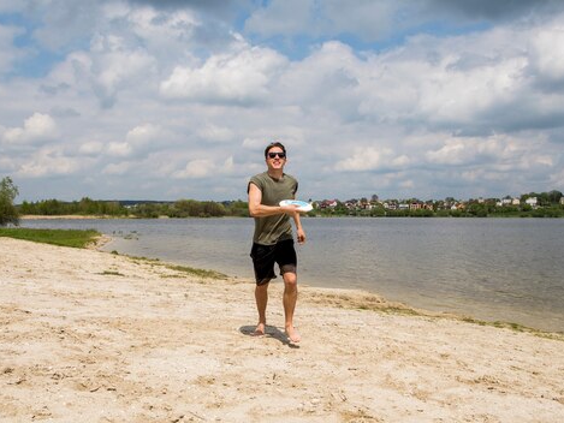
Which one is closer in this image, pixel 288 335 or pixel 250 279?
pixel 288 335

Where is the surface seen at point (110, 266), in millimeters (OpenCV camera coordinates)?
(-6866, 2188, 20397)

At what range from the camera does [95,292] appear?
11491mm

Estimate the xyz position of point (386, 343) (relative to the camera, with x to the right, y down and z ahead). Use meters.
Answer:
(1.64, 2.06, 8.06)

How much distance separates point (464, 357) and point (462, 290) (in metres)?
15.9

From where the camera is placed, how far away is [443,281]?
25.4 metres

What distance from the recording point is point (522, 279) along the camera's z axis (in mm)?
26913

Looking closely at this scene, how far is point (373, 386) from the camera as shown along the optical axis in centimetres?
581

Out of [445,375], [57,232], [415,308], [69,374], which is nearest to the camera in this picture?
[69,374]

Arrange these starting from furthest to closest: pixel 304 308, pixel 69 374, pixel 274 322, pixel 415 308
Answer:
pixel 415 308 > pixel 304 308 > pixel 274 322 > pixel 69 374

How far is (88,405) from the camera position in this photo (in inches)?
183

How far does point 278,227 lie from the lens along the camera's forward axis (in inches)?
274

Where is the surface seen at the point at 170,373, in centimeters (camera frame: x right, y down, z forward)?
(-125, 180, 570)

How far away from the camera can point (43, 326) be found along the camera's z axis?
23.2ft

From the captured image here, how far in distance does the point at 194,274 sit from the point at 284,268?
49.5 feet

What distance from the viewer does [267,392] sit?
17.5 feet

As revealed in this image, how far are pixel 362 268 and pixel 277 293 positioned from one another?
16.6 meters

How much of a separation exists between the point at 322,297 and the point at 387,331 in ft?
20.7

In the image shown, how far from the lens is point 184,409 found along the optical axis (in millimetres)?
4787

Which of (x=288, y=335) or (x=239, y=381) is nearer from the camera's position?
(x=239, y=381)

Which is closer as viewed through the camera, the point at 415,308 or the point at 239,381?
the point at 239,381

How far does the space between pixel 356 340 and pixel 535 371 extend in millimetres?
2556

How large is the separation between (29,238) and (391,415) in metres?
42.6
